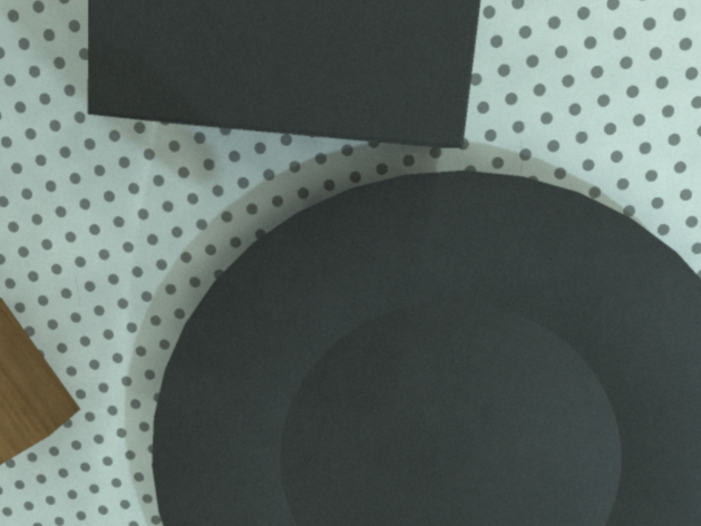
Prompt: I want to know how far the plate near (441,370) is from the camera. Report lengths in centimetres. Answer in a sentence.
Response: It's roughly 27.2 cm from the lens.

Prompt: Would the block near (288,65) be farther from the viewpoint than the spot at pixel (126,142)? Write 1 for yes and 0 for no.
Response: 0

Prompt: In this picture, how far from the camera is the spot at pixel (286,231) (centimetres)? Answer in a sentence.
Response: I'd say 25.4 cm.

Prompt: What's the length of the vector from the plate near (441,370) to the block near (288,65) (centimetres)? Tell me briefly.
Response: Close to 15.3 cm.

